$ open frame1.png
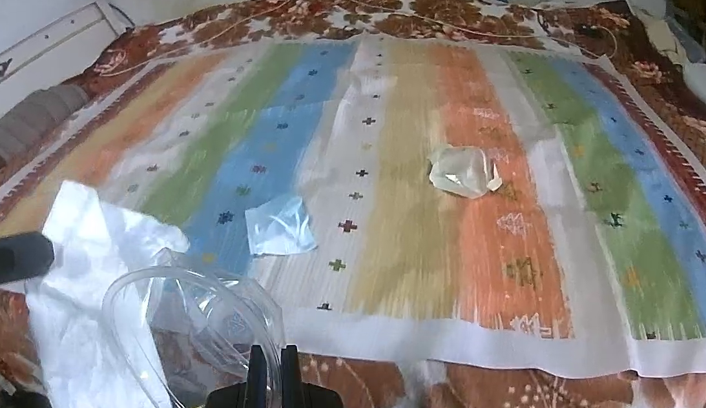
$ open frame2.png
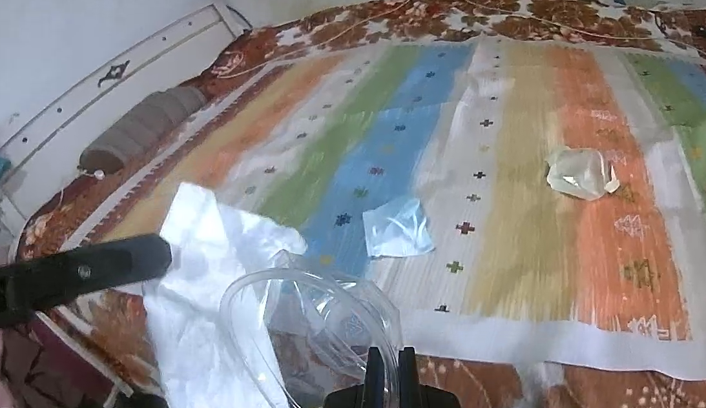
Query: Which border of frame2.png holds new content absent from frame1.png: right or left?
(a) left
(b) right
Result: a
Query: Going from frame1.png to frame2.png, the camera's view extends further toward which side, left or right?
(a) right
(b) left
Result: b
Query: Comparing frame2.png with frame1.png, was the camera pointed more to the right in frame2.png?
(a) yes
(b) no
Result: b
